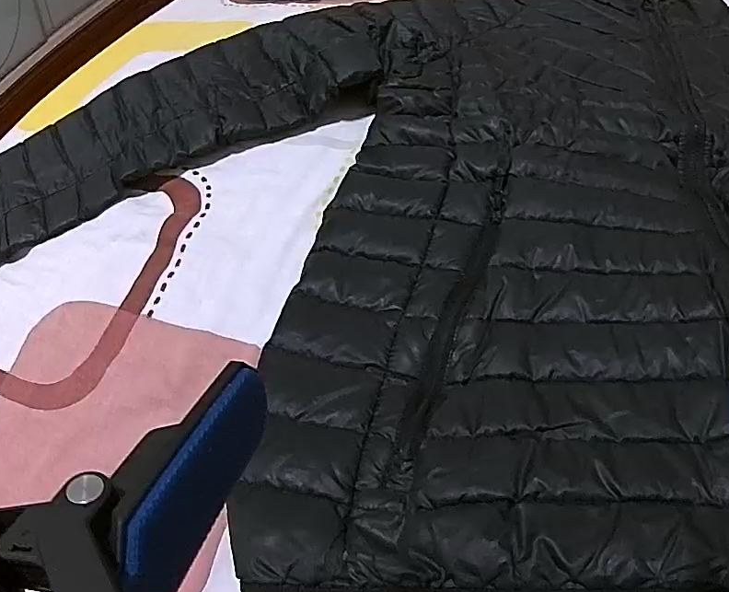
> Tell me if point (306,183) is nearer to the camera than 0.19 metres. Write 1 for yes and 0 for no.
0
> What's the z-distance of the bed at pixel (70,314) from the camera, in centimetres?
It's roughly 35.3 centimetres from the lens.
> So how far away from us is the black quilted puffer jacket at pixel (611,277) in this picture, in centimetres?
About 29.1 centimetres from the camera.
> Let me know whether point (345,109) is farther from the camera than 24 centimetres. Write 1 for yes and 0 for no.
1
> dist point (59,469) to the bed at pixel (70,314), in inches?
My estimate is 4.4 inches.
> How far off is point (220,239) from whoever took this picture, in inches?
Close to 14.9 inches.
